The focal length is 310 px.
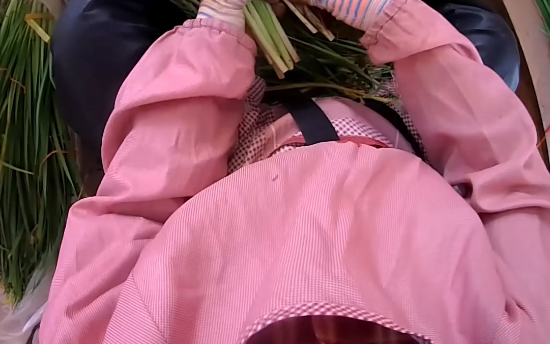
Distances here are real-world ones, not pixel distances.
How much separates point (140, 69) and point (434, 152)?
1.000 ft

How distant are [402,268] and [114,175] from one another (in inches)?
9.60

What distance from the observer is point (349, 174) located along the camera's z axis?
207mm

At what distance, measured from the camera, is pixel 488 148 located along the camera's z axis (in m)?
0.225

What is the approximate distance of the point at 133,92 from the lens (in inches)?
9.83

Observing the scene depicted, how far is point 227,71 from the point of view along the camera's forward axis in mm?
269

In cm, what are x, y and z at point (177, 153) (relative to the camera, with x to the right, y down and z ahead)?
(-8.5, -1.6, 26.3)

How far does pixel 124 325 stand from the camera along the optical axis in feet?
0.431

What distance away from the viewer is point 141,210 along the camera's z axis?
25.5 centimetres

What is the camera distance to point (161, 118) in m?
0.266

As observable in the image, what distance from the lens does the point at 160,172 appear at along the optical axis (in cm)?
25.4

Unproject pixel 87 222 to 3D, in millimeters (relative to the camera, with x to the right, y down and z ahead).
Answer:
(-165, 45, 238)

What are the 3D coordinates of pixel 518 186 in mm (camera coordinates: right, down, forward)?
(199, 10, 197)

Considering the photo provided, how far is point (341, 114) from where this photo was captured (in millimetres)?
317
